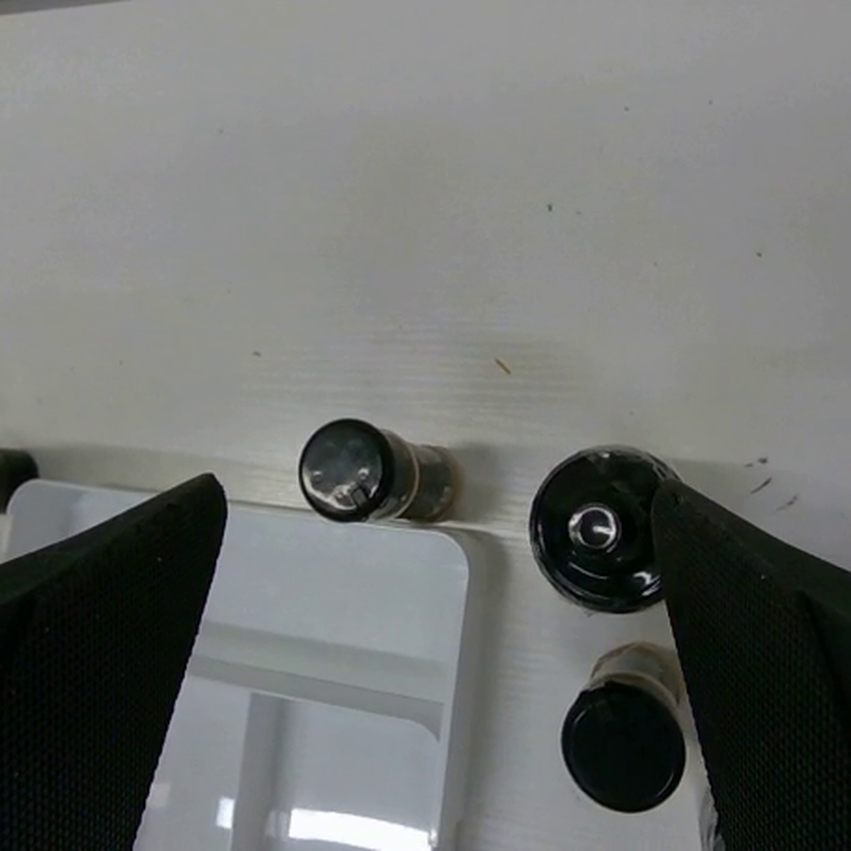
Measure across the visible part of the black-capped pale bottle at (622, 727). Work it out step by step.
True span ≈ 3.9 cm
Edges: (562, 727), (680, 727)
Apparent span = 680 - 562 = 118 px
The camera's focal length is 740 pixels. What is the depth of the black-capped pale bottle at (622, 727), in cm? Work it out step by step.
Depth = focal length · true span / apparent span = 740 · 3.9 / 118 = 24.5 cm
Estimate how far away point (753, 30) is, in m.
0.383
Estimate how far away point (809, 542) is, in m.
0.333
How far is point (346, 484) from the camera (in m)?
0.288
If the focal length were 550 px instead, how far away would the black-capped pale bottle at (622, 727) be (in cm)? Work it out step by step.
Depth = focal length · true span / apparent span = 550 · 3.9 / 118 = 18.2 cm
